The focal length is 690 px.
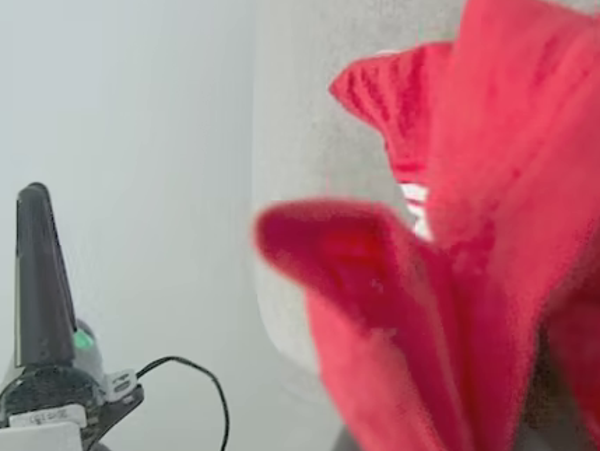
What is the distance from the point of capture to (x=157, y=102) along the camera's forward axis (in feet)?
3.29

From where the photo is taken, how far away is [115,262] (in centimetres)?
99.4

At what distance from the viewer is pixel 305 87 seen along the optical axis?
535mm

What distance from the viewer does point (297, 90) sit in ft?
1.83

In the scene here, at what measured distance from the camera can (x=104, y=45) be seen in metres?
0.99

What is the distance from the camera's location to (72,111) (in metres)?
0.97

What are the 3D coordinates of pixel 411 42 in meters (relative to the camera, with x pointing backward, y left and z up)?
(-0.351, -0.057, 0.094)

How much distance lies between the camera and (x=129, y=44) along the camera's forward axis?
3.276 ft

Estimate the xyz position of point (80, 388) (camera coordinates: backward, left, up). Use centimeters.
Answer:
(-36.0, 10.4, -7.9)

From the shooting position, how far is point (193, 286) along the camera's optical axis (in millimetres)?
1015

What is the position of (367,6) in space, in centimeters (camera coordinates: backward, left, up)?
(-41.7, -4.1, 13.2)

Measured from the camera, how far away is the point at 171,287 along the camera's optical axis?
39.80 inches
